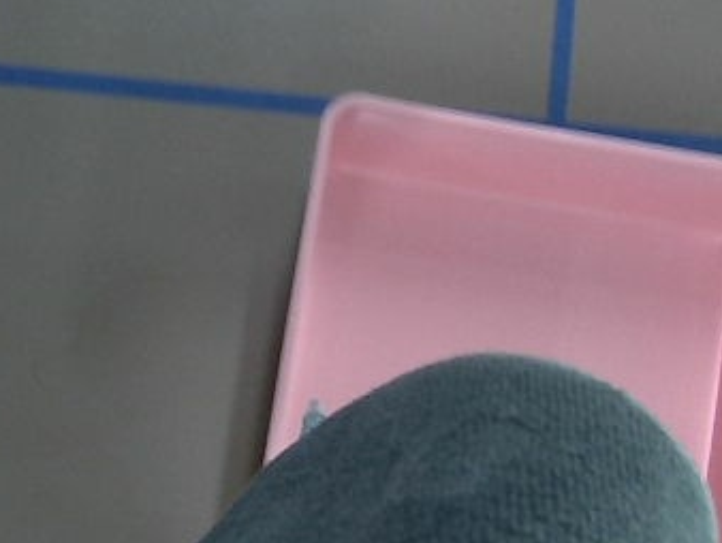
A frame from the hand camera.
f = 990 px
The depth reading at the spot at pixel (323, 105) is 19.8 inches.
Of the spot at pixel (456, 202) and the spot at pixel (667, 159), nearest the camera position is the spot at pixel (667, 159).
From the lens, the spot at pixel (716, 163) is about 16.7 inches away.
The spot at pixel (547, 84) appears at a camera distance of 20.7 inches.
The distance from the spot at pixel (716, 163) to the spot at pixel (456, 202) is 5.2 inches.
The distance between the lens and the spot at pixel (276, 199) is 19.5 inches.
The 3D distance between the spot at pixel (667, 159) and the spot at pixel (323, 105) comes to 6.7 inches.
